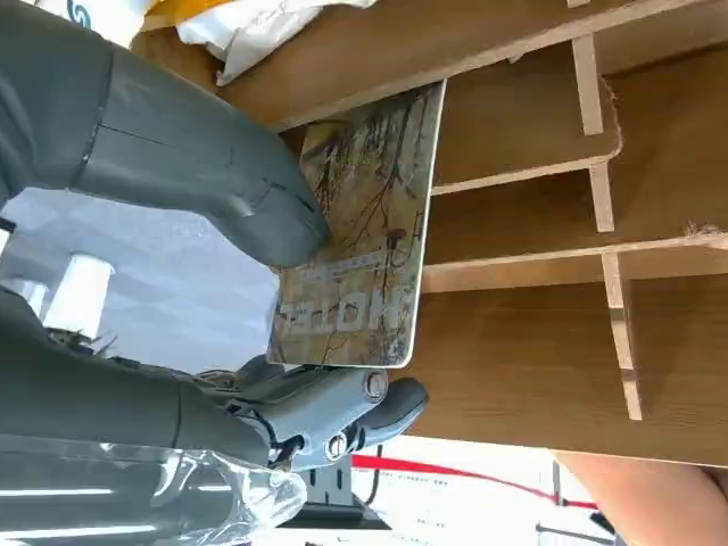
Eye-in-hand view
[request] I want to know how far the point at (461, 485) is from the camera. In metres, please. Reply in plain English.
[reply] The point at (461, 485) lies at roughly 5.29 metres from the camera.
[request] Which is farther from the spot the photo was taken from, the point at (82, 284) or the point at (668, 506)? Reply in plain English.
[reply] When the point at (82, 284) and the point at (668, 506) are compared by camera distance, the farther is the point at (82, 284).
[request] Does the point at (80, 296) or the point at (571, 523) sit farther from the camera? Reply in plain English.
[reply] Of the point at (80, 296) and the point at (571, 523), the camera is farther from the point at (571, 523).
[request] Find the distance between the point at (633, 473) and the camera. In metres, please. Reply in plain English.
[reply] Relative to the camera, the point at (633, 473) sits at a depth of 0.57 metres.
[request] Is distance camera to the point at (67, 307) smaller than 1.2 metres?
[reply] no
